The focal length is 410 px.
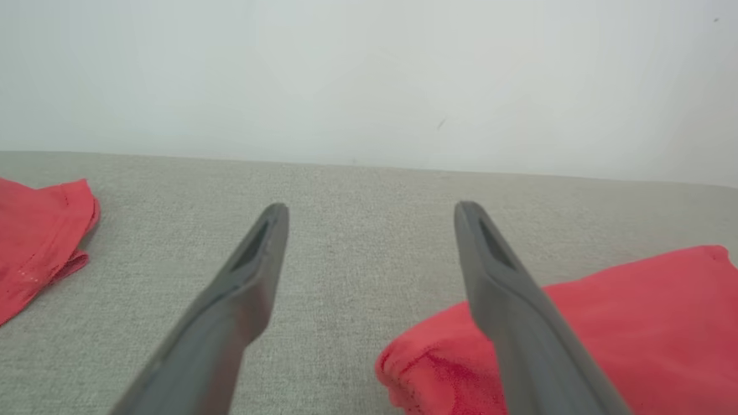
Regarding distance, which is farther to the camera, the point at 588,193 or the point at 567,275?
the point at 588,193

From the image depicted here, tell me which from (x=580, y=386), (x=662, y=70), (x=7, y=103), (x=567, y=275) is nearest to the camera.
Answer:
(x=580, y=386)

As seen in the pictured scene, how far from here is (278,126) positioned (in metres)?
0.588

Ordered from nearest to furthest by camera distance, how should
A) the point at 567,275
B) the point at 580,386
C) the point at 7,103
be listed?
the point at 580,386
the point at 567,275
the point at 7,103

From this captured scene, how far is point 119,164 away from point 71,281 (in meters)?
0.176

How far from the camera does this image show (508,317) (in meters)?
0.078

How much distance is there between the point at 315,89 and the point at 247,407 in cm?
45.1

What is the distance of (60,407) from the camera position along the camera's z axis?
191mm

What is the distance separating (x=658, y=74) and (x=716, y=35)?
0.096 m

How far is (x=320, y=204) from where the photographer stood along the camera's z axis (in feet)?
1.190

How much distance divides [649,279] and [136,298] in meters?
0.309

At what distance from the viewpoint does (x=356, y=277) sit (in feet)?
0.941

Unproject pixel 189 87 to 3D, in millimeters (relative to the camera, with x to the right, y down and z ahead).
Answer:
(-242, -162, 544)

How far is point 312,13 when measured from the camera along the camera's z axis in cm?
51.6

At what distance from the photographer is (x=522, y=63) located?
58.6cm

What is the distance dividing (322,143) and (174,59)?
8.85 inches

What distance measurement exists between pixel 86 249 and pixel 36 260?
0.041 meters

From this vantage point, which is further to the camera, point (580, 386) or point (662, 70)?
point (662, 70)

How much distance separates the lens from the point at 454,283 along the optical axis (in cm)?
29.3

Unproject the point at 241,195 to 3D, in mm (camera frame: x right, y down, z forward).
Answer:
(-111, -10, 358)

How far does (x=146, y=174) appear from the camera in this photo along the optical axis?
0.379m

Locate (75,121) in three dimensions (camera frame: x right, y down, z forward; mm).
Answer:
(-403, -117, 547)

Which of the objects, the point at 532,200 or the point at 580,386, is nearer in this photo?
the point at 580,386
